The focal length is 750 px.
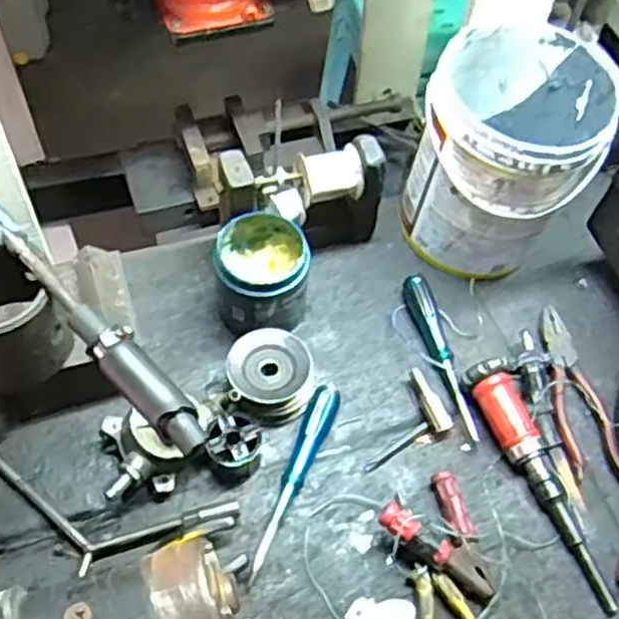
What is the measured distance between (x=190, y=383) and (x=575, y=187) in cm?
42.8

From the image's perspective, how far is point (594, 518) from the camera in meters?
0.683

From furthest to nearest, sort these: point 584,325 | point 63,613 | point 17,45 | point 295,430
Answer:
point 17,45, point 584,325, point 295,430, point 63,613

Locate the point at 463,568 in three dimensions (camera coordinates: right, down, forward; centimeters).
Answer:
(13.3, 22.3, 63.1)

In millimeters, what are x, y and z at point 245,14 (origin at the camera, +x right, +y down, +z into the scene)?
(-74, -336, 878)

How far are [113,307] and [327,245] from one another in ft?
0.873

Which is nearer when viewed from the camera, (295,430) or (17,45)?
(295,430)

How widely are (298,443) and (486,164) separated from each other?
1.021 feet

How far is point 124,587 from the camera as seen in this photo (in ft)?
1.437

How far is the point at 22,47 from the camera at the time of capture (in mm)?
2257

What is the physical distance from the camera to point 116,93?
2447 millimetres

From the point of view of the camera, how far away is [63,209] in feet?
4.332

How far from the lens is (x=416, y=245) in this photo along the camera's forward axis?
0.837 m

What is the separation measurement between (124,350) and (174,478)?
0.225 meters

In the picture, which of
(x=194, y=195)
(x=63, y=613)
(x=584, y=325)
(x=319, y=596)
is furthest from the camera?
(x=194, y=195)

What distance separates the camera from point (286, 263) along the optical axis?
765mm

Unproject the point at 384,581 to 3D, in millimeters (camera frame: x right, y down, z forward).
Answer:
(67, 243, 654)

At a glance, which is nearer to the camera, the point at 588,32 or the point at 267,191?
the point at 267,191

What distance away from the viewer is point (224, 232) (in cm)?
73.0

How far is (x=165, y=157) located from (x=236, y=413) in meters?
0.568

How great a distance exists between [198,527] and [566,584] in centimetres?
33.1

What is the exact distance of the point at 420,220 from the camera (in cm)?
80.9

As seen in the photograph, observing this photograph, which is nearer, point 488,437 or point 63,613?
point 63,613
